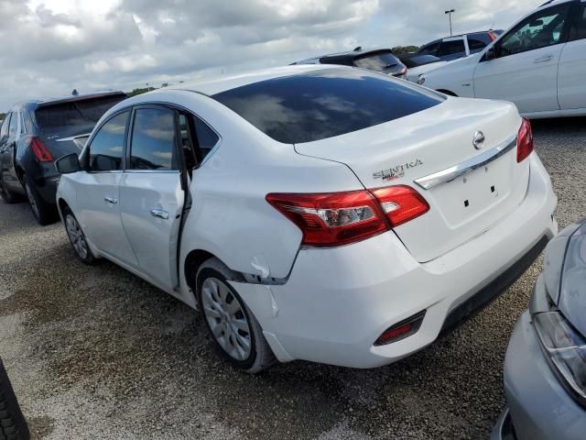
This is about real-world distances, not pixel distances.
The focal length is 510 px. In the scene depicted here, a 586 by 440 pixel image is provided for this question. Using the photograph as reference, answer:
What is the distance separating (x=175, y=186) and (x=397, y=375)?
5.11 feet

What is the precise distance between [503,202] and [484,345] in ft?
2.62

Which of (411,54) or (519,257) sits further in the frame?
(411,54)

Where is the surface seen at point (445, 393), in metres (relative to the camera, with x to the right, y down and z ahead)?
(0.73, 0.83, 2.43)

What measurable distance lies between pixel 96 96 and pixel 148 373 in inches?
194

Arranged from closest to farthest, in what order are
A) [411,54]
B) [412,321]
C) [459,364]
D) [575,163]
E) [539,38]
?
[412,321], [459,364], [575,163], [539,38], [411,54]

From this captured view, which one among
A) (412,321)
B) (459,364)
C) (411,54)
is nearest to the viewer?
(412,321)

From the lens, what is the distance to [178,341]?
3.31 meters

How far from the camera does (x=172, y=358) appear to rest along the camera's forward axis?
123 inches

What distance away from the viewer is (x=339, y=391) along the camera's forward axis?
2572 millimetres

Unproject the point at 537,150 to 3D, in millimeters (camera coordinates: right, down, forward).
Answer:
(3008, -852, 6285)

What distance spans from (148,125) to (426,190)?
1921mm

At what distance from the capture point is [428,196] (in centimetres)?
214

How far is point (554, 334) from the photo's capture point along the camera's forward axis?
152 cm

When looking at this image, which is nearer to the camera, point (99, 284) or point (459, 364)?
point (459, 364)

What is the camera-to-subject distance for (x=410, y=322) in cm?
209

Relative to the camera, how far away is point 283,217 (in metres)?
2.13

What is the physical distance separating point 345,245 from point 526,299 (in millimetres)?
1683

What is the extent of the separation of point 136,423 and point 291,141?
5.34 feet

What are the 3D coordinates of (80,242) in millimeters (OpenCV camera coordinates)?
(-2060, 217, 4934)

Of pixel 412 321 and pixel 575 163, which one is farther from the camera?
pixel 575 163

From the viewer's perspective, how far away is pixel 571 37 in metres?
6.16

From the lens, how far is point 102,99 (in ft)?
22.6
